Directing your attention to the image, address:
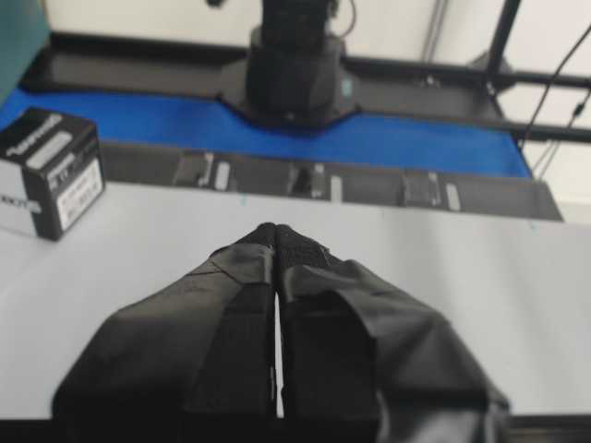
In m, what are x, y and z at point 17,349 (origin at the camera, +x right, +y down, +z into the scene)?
(-0.140, 0.069, 0.306)

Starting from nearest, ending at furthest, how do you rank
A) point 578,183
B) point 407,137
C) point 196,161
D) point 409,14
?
point 196,161
point 407,137
point 409,14
point 578,183

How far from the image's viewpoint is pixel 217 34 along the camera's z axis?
5.130ft

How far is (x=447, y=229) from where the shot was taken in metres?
0.41

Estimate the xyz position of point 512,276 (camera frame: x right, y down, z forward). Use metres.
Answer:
(0.148, 0.038, 0.380)

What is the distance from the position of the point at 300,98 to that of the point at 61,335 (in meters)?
0.54

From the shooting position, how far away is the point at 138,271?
356 millimetres

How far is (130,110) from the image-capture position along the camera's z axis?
78.2cm

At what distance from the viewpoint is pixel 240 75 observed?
33.85 inches

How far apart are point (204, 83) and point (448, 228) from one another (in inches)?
21.01

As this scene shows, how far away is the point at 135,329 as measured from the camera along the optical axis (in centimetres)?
7.8

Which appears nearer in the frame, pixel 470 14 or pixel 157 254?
pixel 157 254

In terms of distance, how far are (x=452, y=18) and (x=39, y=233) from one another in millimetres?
1356

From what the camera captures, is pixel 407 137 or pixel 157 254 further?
pixel 407 137

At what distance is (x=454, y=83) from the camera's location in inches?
37.42

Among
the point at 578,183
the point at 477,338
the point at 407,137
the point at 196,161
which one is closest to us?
the point at 477,338

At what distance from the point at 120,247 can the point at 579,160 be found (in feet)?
5.79

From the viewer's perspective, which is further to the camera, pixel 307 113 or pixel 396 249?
pixel 307 113

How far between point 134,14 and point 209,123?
92.5cm

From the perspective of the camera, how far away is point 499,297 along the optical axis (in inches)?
14.34

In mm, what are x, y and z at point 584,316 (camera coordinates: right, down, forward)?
(183, 60, 357)

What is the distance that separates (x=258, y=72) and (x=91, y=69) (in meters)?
0.26

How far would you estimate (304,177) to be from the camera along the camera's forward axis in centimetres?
53.4
